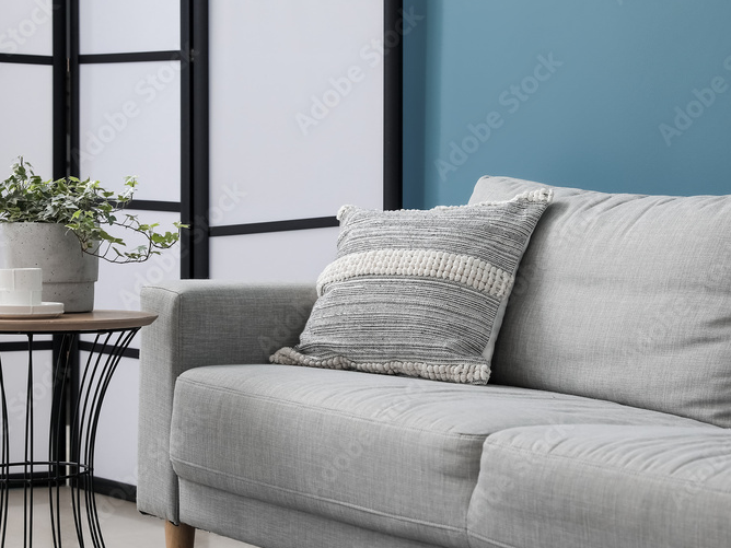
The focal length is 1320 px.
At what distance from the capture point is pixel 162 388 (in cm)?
286

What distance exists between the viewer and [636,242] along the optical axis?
258cm

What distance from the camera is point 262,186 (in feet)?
12.3

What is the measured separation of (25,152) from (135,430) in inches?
37.5

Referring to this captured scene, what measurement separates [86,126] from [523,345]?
1.98 meters

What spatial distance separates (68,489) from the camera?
13.7 feet

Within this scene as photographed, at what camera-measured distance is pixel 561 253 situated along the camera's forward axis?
2730 millimetres

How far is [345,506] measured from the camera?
2.32 meters

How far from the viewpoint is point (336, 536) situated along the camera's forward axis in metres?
2.41

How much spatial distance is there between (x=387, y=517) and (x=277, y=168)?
5.60 ft

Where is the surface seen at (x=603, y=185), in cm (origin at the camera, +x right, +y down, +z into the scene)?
(57, -21, 315)

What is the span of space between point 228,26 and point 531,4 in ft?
3.04

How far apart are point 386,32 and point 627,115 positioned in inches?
34.9

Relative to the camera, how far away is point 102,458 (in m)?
4.12

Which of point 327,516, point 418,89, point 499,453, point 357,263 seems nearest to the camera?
point 499,453

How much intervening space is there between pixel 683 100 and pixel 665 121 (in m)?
0.07

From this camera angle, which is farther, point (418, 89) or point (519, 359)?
point (418, 89)

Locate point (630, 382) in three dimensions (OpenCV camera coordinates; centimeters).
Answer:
(50, 21, 247)

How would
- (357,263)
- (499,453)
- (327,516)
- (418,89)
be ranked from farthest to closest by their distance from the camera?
(418,89) → (357,263) → (327,516) → (499,453)

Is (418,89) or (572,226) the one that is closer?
(572,226)

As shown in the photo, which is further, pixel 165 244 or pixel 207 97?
pixel 207 97

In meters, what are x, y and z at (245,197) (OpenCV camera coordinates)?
(-0.34, -0.22, 3.77)

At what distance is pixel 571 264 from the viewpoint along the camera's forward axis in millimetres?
2692
